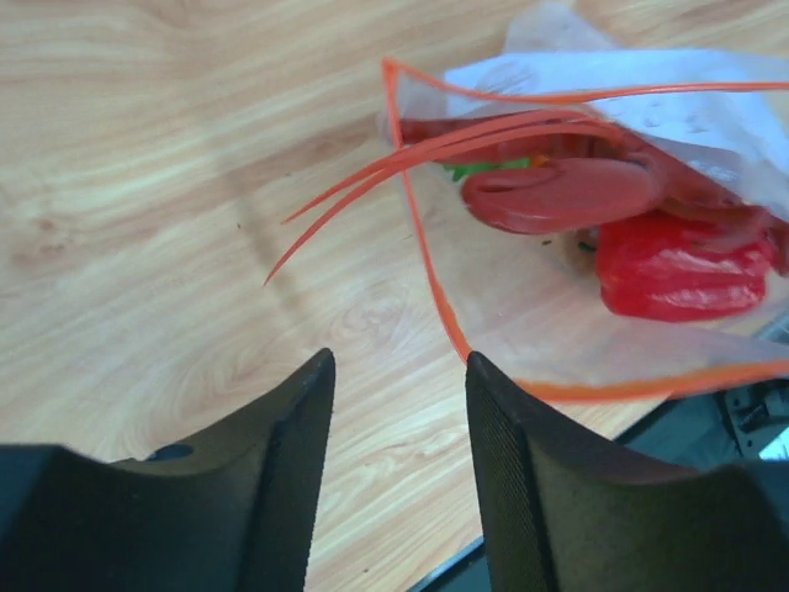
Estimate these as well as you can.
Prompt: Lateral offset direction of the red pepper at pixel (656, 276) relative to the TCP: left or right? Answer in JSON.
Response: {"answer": "right"}

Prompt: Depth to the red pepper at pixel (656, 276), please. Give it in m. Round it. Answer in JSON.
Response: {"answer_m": 0.28}

